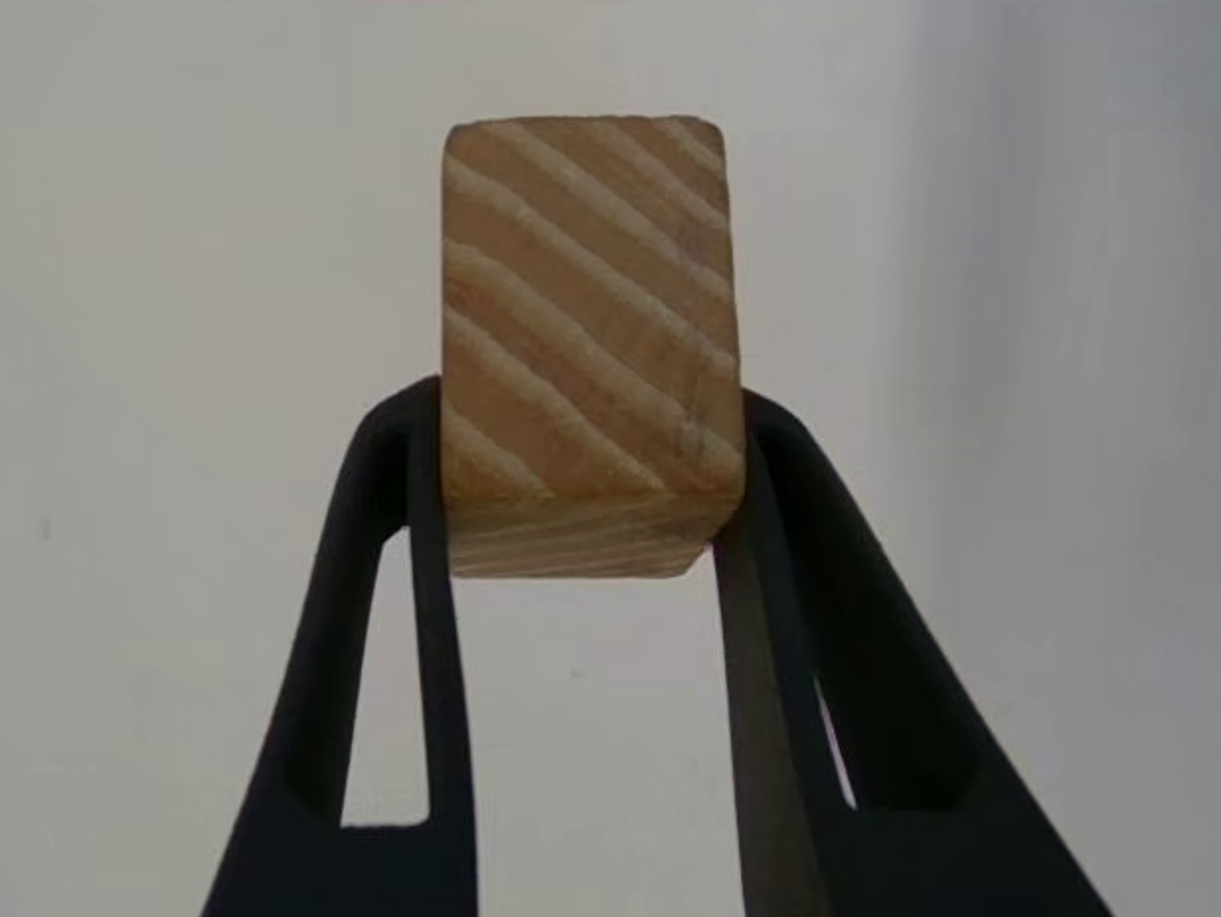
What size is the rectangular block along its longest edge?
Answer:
1.7 inches
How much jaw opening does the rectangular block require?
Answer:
1.0 inches
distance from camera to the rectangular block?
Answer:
4.3 inches
